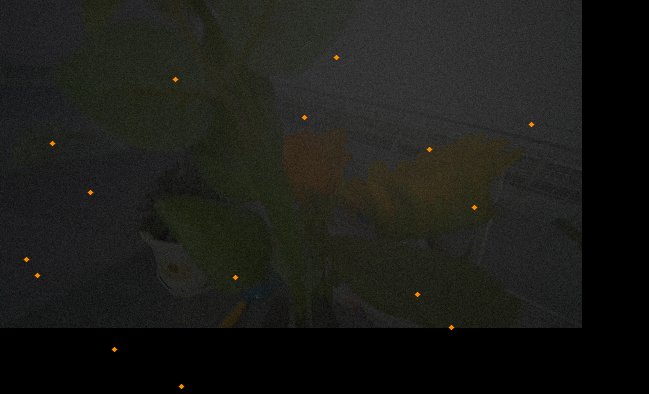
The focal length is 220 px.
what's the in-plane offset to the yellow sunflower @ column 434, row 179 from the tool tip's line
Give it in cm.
right 6.1 cm, up 4.7 cm
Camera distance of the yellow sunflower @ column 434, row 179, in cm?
around 9.8 cm
